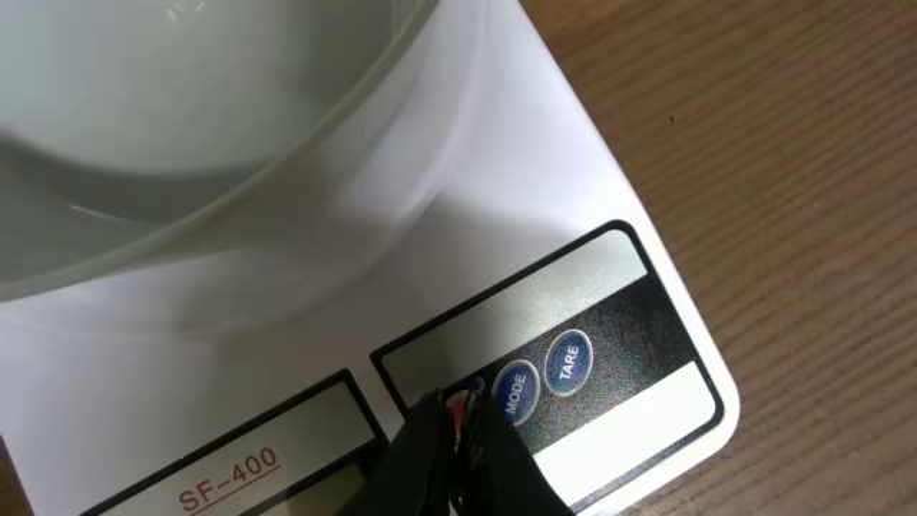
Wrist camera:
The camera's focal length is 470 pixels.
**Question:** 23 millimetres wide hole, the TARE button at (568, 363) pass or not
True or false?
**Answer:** true

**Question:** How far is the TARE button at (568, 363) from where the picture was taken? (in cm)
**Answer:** 10.8

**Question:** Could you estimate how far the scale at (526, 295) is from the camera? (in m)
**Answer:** 0.108

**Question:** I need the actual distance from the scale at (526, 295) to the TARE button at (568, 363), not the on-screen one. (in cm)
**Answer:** 1.8

